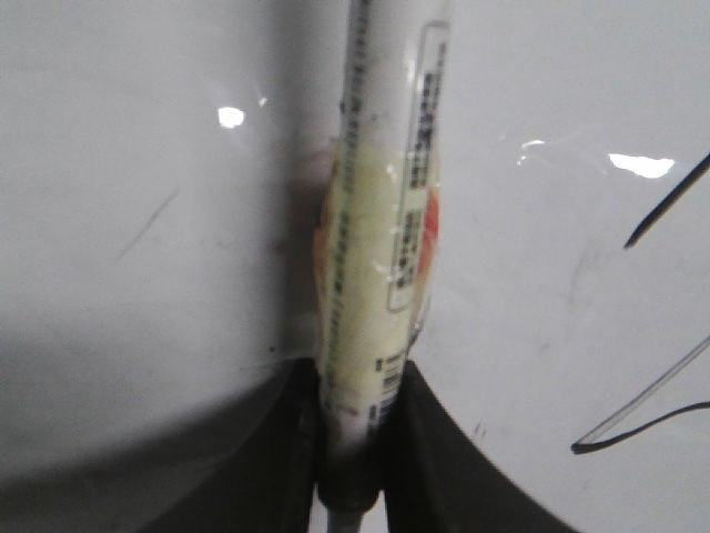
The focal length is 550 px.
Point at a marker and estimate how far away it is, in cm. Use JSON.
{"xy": [383, 222], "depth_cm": 7.7}
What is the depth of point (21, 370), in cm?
9.3
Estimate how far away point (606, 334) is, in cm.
13.0
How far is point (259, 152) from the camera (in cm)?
9.6
